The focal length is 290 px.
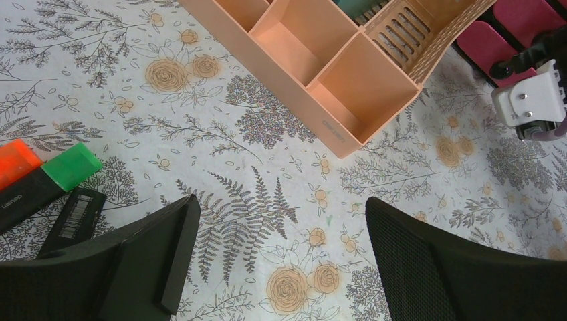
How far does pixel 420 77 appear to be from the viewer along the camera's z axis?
0.303 metres

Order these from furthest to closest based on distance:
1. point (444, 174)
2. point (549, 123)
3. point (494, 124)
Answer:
point (494, 124) → point (444, 174) → point (549, 123)

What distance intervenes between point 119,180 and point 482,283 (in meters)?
0.256

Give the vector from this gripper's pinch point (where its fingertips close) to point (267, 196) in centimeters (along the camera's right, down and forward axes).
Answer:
(-1.5, 1.4, 13.3)

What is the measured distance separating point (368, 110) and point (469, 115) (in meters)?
0.214

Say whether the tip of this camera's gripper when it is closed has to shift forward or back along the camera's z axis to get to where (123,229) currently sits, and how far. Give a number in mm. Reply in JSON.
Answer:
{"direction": "back", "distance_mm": 51}

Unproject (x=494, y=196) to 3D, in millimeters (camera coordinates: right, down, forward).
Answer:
(293, 46, 398)

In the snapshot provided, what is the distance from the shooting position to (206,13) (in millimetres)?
303

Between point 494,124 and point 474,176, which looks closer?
point 474,176

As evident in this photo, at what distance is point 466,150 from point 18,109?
510 mm

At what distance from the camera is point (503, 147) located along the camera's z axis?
44.2cm

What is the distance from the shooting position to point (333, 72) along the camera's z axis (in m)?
0.328

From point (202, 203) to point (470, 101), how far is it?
1.428ft

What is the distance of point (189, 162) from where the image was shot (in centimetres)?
26.7

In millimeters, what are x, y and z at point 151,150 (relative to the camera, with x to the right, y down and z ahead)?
(-120, -12, 258)

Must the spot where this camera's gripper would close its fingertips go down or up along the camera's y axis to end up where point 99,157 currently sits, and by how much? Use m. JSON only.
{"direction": "up", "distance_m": 0.024}

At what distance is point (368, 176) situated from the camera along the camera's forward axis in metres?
0.333

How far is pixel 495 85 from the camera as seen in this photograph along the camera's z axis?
1.562ft

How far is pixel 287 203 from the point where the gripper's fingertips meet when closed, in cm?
14.0

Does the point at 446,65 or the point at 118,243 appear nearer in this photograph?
the point at 118,243

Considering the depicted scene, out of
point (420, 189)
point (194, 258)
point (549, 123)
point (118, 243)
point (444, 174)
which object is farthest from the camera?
point (444, 174)

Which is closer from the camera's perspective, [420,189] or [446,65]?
[420,189]

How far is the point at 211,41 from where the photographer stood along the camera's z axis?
31.8cm

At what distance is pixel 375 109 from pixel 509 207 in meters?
0.258

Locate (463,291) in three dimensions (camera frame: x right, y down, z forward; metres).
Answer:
(0.042, 0.030, 0.067)

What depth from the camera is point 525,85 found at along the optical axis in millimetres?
281

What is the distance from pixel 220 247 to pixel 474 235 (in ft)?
1.039
